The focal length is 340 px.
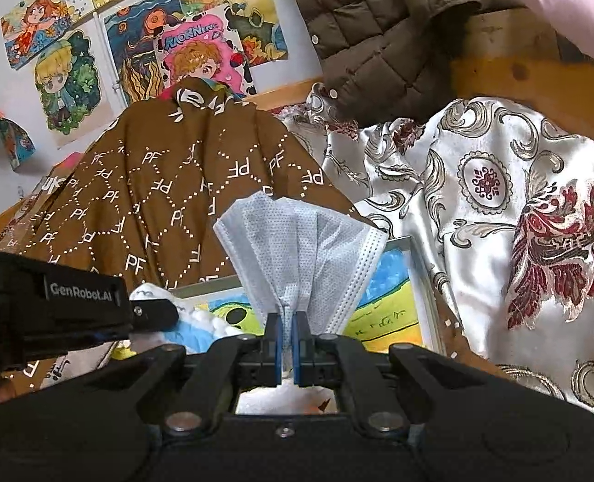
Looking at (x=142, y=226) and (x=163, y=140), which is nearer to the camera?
(x=142, y=226)

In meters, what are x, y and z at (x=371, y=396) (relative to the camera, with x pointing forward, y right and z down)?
(0.065, 0.016, 0.033)

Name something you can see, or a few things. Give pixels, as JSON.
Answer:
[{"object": "pale blue pleated face mask", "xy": [298, 257]}]

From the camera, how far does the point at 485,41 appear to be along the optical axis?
39.7 cm

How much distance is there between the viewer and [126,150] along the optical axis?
628 mm

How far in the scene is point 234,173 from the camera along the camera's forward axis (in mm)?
527

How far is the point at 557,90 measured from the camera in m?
0.283

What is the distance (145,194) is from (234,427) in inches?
21.83

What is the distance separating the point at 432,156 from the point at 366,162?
0.470 ft

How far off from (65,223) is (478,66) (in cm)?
73.9

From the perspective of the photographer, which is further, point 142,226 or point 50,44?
point 50,44

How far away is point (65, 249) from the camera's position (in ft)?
1.471

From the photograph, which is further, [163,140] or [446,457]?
[163,140]

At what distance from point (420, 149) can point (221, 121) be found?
0.362 metres

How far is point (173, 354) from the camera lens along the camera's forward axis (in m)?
0.085

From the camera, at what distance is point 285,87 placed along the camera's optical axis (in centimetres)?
101.9

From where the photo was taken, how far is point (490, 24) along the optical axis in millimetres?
372

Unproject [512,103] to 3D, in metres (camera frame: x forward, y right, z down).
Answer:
(0.360, 0.286, -0.185)
